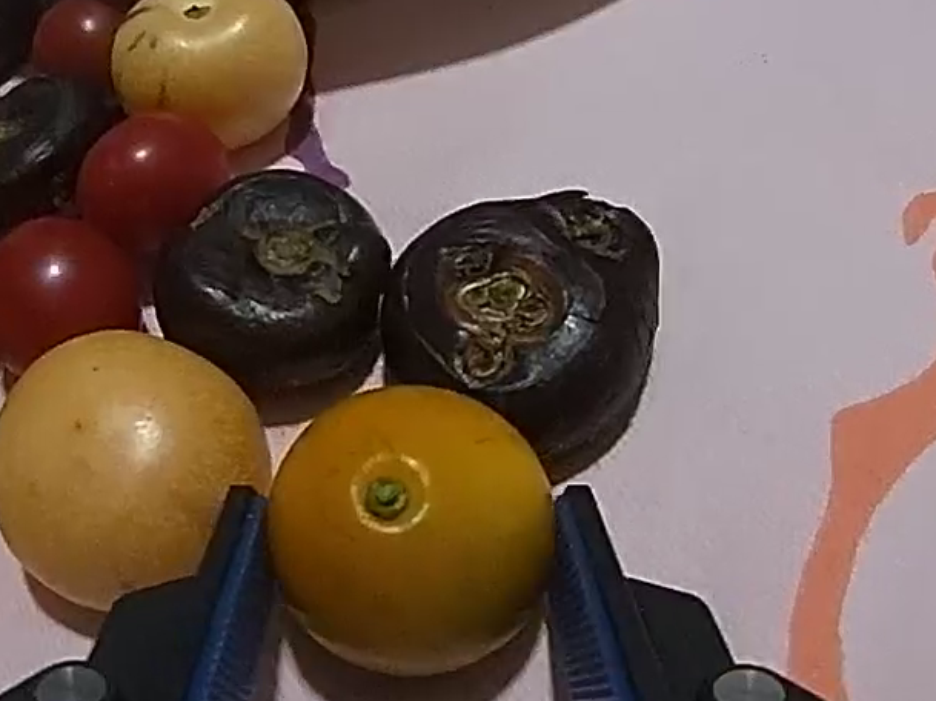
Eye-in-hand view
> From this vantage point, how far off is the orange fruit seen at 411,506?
10.5 cm.
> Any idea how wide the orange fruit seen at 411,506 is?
3.5 cm.
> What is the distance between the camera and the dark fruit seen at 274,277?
14.9 cm.
